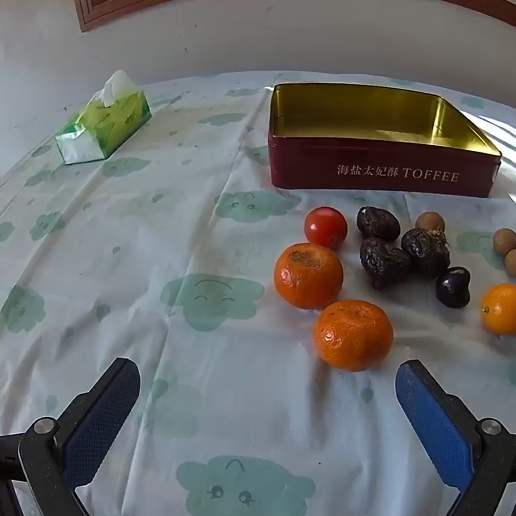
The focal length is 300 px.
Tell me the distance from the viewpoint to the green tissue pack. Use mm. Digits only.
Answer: 359
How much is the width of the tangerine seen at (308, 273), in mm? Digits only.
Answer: 41
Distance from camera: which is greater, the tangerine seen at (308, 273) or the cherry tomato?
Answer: cherry tomato
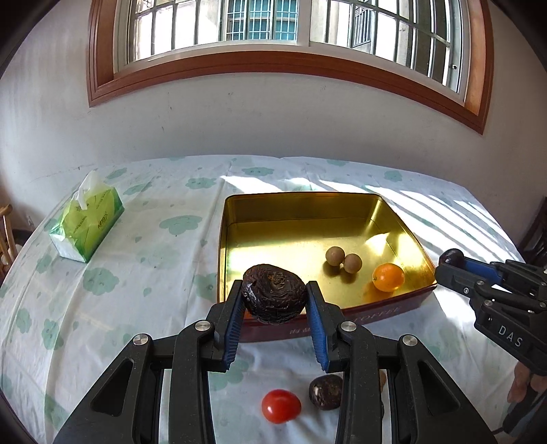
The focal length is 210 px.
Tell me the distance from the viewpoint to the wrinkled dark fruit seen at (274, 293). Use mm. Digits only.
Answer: 102
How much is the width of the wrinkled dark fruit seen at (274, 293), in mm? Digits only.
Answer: 33
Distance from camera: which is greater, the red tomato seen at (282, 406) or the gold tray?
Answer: gold tray
